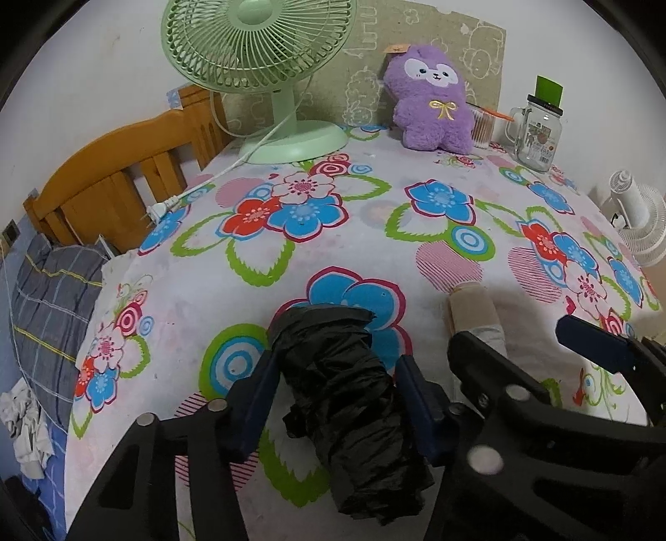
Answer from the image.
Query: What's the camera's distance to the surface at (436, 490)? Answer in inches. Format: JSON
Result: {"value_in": 3.6}
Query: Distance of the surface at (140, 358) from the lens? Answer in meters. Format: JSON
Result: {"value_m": 0.140}
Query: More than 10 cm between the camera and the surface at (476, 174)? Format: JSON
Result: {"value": true}
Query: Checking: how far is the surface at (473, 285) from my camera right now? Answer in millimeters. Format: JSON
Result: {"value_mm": 152}
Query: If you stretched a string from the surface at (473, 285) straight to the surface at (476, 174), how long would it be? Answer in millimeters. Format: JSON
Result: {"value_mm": 231}
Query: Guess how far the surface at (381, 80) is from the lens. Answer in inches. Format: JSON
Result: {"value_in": 13.9}
